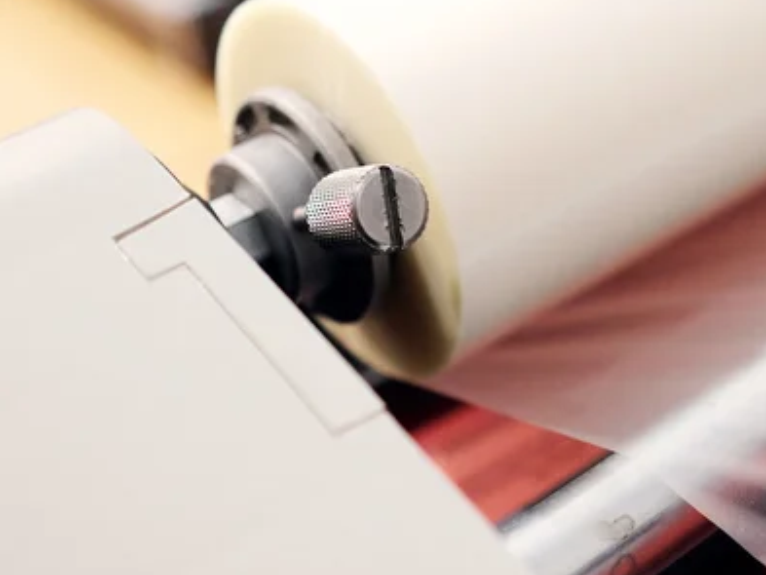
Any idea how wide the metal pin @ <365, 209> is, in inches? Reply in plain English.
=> Side to side, the width of the metal pin @ <365, 209> is about 0.7in.
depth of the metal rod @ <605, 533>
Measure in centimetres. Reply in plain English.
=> The depth of the metal rod @ <605, 533> is 46.4cm.
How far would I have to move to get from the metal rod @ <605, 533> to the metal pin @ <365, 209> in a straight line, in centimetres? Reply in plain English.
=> The metal pin @ <365, 209> lies at a distance from the metal rod @ <605, 533> of about 10.6cm.
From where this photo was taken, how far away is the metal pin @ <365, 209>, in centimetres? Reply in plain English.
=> The distance between the lens and the metal pin @ <365, 209> is 42.3cm.
